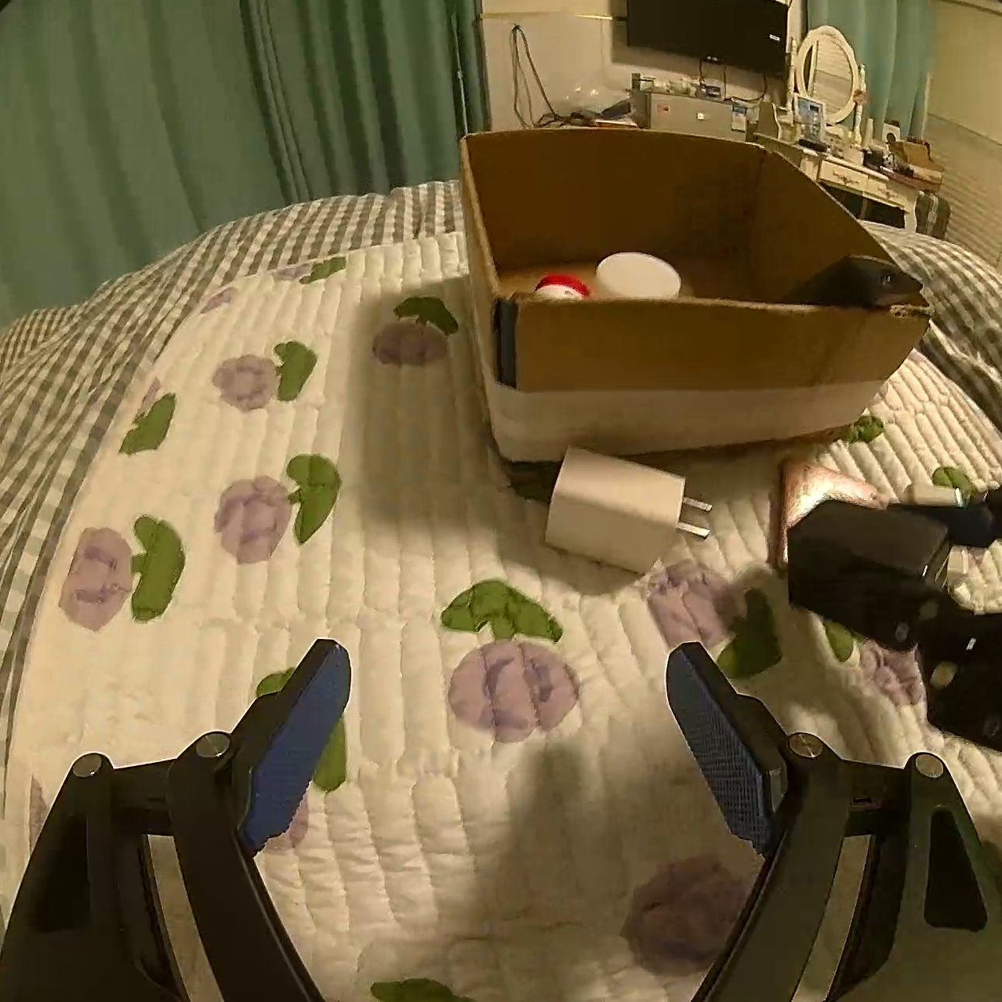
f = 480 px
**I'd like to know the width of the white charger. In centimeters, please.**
4.5 centimeters

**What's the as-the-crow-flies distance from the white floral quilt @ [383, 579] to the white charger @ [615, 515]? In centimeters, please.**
9.6 centimeters

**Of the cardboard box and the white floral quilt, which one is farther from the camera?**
The white floral quilt

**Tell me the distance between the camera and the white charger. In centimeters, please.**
18.2 centimeters

